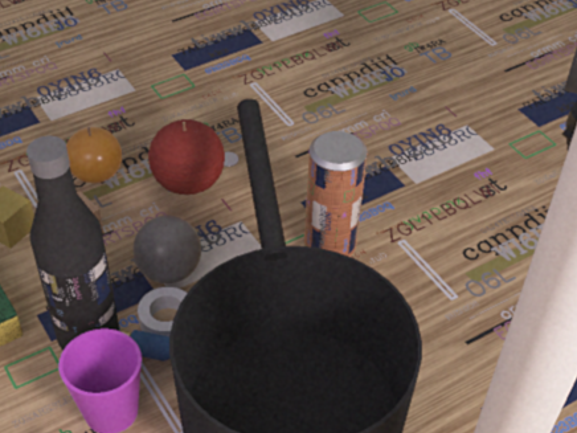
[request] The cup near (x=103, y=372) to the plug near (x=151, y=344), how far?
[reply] 0.052 m
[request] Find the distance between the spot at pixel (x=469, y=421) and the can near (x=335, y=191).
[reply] 0.240 m
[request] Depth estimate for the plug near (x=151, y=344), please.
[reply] 0.849 m
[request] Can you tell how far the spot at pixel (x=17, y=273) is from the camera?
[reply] 0.934 m
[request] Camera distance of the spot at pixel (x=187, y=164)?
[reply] 0.964 m
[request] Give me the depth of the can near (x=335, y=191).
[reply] 0.877 m
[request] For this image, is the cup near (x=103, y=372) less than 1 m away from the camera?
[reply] yes
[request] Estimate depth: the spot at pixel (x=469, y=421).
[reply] 0.827 m
